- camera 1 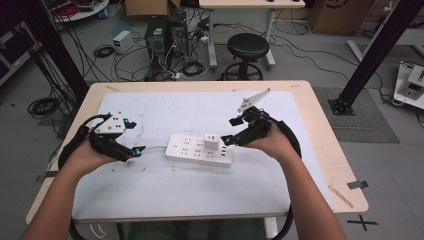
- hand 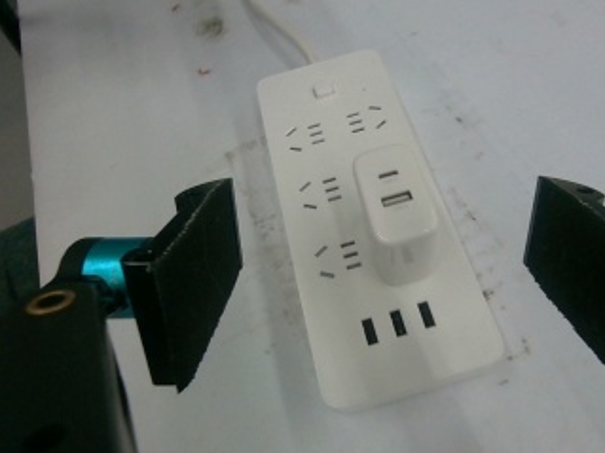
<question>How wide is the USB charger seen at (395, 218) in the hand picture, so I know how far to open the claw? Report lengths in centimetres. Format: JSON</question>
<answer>{"answer_cm": 2.6}</answer>
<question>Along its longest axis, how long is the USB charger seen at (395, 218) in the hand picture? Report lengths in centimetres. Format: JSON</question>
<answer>{"answer_cm": 6.3}</answer>
